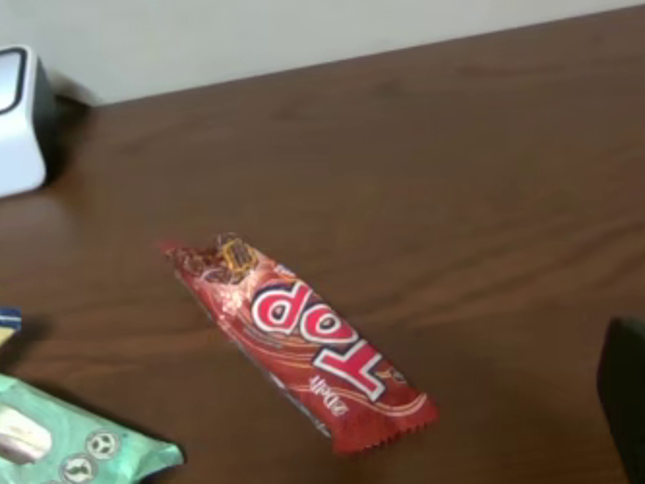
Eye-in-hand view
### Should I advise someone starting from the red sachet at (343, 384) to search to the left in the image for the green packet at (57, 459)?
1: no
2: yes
2

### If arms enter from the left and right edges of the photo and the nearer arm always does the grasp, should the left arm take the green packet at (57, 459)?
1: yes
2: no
1

